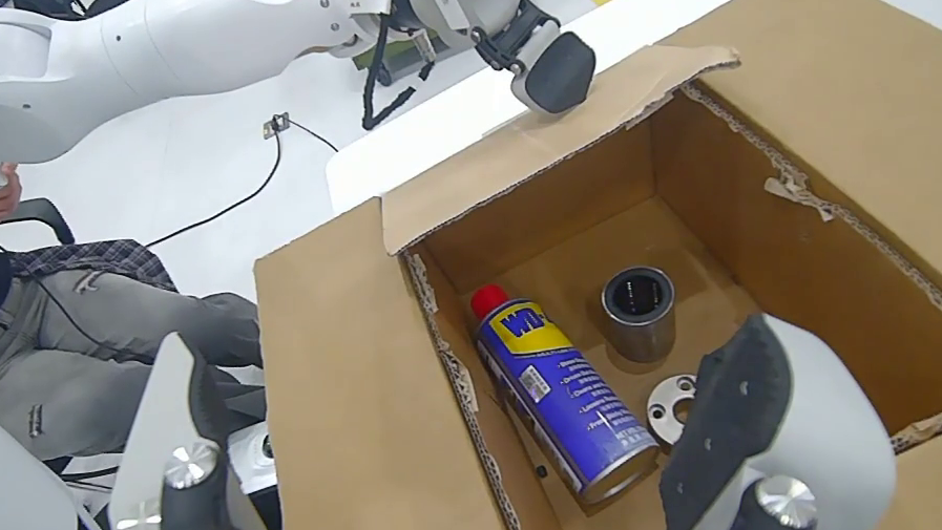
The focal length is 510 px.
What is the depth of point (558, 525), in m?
0.36
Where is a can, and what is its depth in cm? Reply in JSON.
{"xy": [591, 439], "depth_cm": 33.2}
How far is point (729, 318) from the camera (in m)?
0.40
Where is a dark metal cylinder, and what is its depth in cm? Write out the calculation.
Pixel: (639, 296)
Edges: (606, 314), (673, 314)
Size in pixels = 673 − 606 = 67 px
True size ≈ 4.7 cm
Distance = focal length × true size ÷ size in pixels = 510 × 4.7 ÷ 67 = 35.8 cm
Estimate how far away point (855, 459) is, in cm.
6.7
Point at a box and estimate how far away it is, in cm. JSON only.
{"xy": [862, 181], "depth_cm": 25.2}
